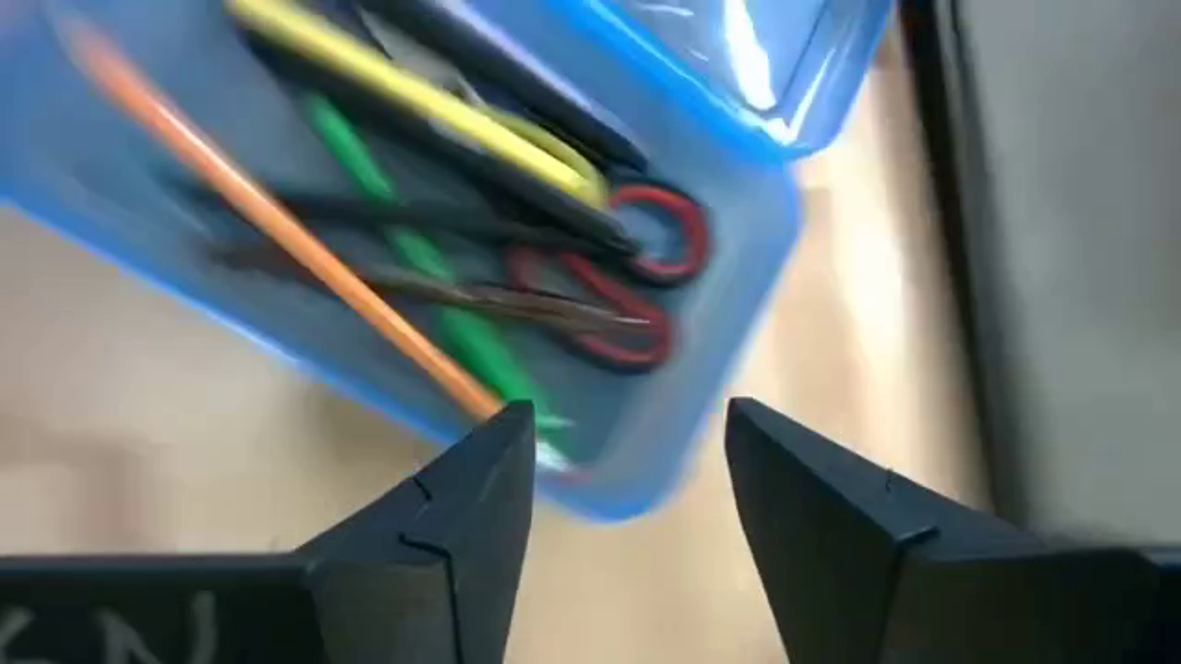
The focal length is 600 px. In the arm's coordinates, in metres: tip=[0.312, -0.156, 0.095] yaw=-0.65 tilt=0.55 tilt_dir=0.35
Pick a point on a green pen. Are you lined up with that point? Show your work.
Green pen: at (423, 253)
Spot straight below the gripper: (524, 411)
Error right in the image ≈ -0.035 m
Error up in the image ≈ 0.050 m
Image right, in the arm's axes = (cos(yaw), sin(yaw)) = (cos(-0.65), sin(-0.65)) = (0.796, -0.605)
Image up, in the arm's axes = (-sin(yaw), cos(yaw)) = (0.605, 0.796)
Move = error right * image right + error up * image up = -0.035 * (0.796, -0.605) + 0.050 * (0.605, 0.796) = (0.002, 0.061) m
Goal = tip + move = (0.312, -0.156) + (0.002, 0.061) = (0.314, -0.095) m
Length of the move = sqrt(0.002^2 + 0.061^2) = 0.061 m
Lined up (within 0.02 m)? 0.061 >= 0.02, so no
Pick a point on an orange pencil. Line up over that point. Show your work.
Orange pencil: at (272, 211)
Spot straight below the gripper: (524, 411)
Error right in the image ≈ -0.077 m
Error up in the image ≈ 0.056 m
Image right, in the arm's axes = (cos(yaw), sin(yaw)) = (cos(-0.65), sin(-0.65)) = (0.796, -0.605)
Image up, in the arm's axes = (-sin(yaw), cos(yaw)) = (0.605, 0.796)
Move = error right * image right + error up * image up = -0.077 * (0.796, -0.605) + 0.056 * (0.605, 0.796) = (-0.027, 0.091) m
Goal = tip + move = (0.312, -0.156) + (-0.027, 0.091) = (0.285, -0.065) m
Length of the move = sqrt((-0.027)^2 + 0.091^2) = 0.095 m
Already lined up (within 0.02 m)? 0.095 >= 0.02, so no
